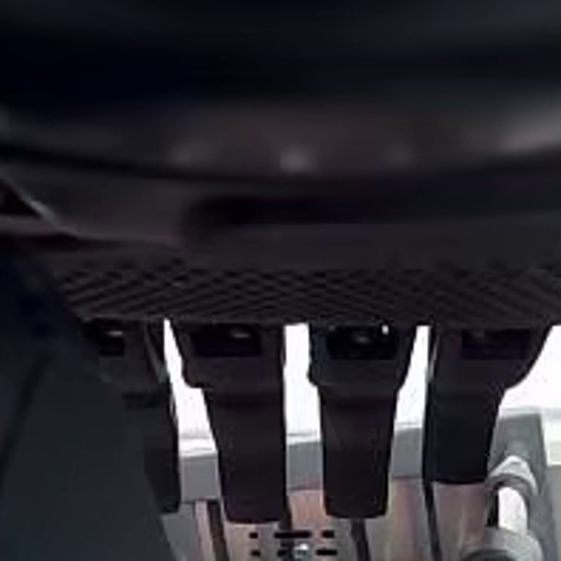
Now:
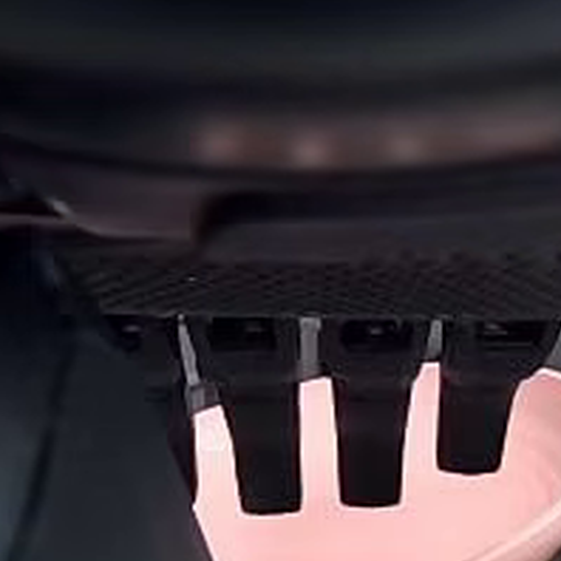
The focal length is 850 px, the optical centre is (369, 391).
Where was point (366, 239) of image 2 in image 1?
on the gripper
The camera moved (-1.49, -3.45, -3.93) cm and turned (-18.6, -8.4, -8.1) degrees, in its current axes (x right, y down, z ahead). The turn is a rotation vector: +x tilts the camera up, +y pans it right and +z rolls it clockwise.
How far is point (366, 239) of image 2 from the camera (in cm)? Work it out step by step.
Same point in image 1: it moves with the camera, so can't triangulate
Depth by eye ≈ 6.3 cm
